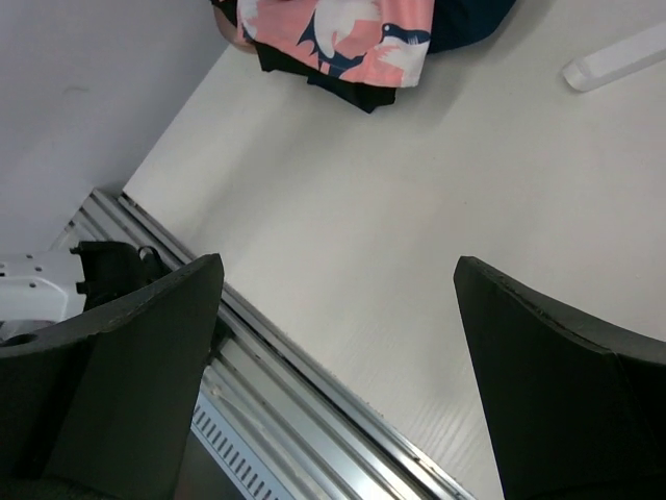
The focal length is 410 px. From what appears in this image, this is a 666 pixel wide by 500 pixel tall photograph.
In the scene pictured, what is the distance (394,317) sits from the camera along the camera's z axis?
0.425 meters

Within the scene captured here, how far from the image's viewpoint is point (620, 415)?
6.2 cm

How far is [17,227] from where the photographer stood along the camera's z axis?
620mm

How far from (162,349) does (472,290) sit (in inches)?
3.60

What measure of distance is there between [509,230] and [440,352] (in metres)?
0.142

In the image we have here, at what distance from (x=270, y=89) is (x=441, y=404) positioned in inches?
19.84

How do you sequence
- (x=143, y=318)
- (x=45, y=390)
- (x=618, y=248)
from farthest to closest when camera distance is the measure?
(x=618, y=248) → (x=143, y=318) → (x=45, y=390)

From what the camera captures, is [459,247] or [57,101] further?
[57,101]

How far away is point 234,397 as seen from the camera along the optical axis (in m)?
0.461

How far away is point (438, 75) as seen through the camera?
52.3 cm

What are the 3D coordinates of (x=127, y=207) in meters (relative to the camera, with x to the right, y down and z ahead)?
(-0.355, -0.018, 0.660)

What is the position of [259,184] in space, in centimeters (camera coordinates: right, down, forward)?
(-11.6, -5.0, 56.8)

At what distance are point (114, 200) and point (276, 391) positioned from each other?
45.2 centimetres

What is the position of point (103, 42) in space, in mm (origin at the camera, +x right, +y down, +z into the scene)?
(-356, -257, 603)

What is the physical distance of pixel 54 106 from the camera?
59.1 centimetres

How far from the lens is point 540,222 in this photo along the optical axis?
1.331 ft

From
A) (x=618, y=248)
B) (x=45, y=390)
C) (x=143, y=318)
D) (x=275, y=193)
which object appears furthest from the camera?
(x=275, y=193)

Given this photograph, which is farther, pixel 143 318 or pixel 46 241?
pixel 46 241

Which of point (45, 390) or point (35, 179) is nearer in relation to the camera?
point (45, 390)

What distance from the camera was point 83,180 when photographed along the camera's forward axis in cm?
66.5

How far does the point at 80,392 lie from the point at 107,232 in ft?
2.165

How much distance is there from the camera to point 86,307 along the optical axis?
381mm

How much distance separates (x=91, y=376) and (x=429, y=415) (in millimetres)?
366
